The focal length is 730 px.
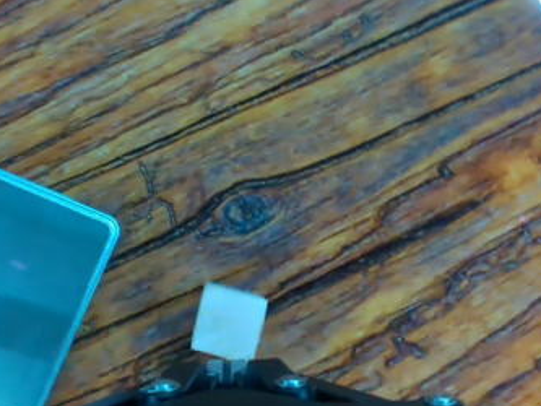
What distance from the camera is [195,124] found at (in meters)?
0.34

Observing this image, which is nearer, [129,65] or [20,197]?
[20,197]

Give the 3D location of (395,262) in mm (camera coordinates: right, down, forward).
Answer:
(57, 27, 341)

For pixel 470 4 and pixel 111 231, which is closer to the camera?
pixel 111 231

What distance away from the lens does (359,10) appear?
1.121 ft

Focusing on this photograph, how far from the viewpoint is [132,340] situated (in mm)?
336

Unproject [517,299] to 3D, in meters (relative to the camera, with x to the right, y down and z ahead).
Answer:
(0.112, 0.044, 0.343)

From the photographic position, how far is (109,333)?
33.5 cm

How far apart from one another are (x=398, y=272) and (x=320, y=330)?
0.147 ft

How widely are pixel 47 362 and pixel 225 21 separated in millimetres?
174

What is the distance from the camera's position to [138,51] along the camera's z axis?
0.34 m

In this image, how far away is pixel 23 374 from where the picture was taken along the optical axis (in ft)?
1.05

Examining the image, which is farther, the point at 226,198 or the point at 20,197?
the point at 226,198

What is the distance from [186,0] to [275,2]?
4.2 centimetres

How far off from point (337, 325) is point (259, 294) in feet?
0.13

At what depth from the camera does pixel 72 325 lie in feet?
1.05

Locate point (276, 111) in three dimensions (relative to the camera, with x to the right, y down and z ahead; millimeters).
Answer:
(3, -43, 340)

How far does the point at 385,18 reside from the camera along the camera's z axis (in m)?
0.34

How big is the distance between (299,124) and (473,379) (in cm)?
14.0

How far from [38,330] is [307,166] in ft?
0.47

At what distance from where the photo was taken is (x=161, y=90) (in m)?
0.34
